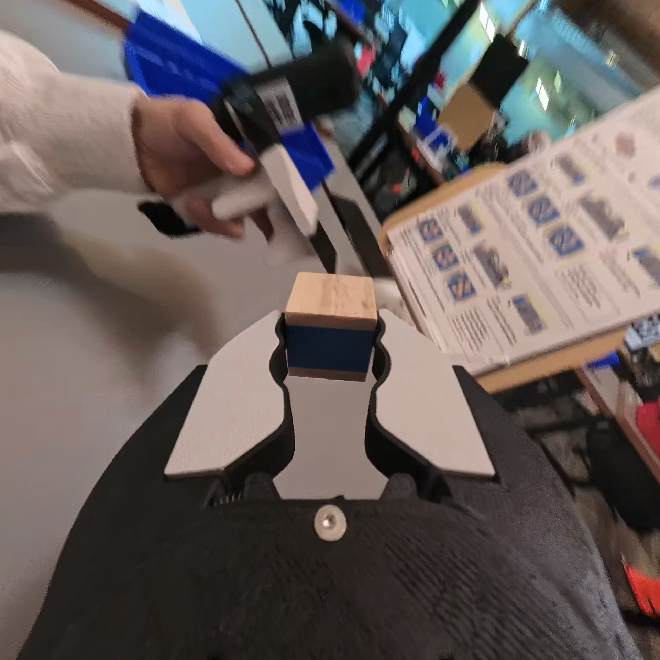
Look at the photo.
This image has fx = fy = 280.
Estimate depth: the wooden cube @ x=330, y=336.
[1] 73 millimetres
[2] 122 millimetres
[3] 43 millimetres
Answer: 2
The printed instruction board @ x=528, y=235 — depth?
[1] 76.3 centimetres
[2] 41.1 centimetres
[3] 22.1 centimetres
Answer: 2
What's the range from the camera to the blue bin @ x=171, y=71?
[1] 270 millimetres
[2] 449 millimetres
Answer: 2
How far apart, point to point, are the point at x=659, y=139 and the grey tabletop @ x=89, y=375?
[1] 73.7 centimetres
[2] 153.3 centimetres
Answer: 1
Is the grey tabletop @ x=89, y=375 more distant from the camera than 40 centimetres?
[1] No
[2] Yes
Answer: 1
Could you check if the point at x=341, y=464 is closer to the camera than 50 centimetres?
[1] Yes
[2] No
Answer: 1
